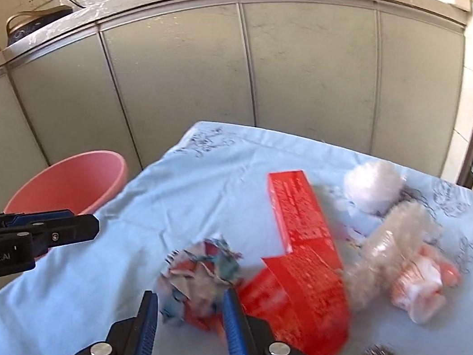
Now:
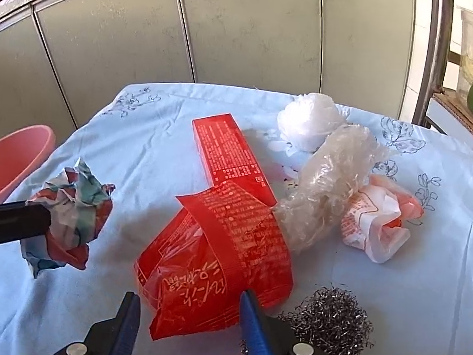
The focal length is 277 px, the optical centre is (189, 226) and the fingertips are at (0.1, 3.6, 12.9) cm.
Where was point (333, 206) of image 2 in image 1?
[389, 275]
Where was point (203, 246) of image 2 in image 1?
[286, 307]
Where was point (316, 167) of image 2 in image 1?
[379, 240]
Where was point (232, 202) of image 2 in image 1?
[309, 267]
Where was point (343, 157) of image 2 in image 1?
[402, 234]
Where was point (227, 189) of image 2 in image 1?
[305, 254]
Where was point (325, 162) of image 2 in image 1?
[387, 237]
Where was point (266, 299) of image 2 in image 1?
[326, 350]
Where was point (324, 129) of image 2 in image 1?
[385, 195]
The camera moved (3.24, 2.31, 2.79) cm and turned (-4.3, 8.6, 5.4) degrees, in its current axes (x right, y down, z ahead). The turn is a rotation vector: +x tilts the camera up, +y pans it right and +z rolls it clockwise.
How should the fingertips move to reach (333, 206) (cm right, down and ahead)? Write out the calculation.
In image 1: (389, 275)
Lens distortion: too large to triangulate
Depth ≈ 15.9 cm
Right of the camera ≈ 9.2 cm
Down from the camera ≈ -1.3 cm
From the fingertips = (right, down, depth) - fingertips = (9.2, -1.3, 15.9) - (0.1, 3.6, 12.9) = (9.1, -4.9, 3.0) cm
Is that point where the fingertips would close? no
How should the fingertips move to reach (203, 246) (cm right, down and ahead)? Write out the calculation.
In image 1: (286, 307)
Lens distortion: too large to triangulate
Depth ≈ 13.8 cm
Right of the camera = (x - centre x) · depth / focal length = (203 - 189) · 13.8 / 277 = 0.7 cm
Down from the camera = (y - centre y) · depth / focal length = (246 - 226) · 13.8 / 277 = 1.0 cm
From the fingertips = (right, down, depth) - fingertips = (0.7, 1.0, 13.8) - (0.1, 3.6, 12.9) = (0.6, -2.6, 0.9) cm
Is that point where the fingertips would close? no
